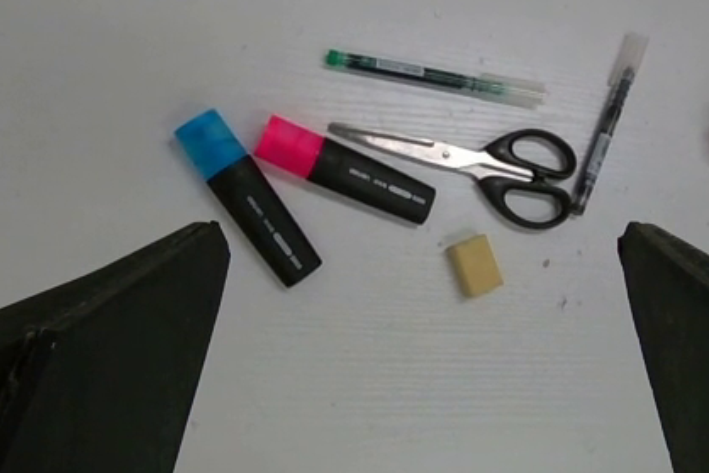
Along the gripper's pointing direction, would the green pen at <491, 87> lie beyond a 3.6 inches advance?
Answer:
yes
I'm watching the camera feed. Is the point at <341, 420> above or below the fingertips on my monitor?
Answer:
below
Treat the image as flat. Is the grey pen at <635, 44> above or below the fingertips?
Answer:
above
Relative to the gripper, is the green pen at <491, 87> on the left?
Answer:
no
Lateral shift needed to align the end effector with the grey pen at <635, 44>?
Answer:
5.5 inches right
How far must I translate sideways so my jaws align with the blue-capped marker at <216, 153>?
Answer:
4.6 inches left
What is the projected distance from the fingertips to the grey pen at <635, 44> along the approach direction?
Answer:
around 11.0 inches
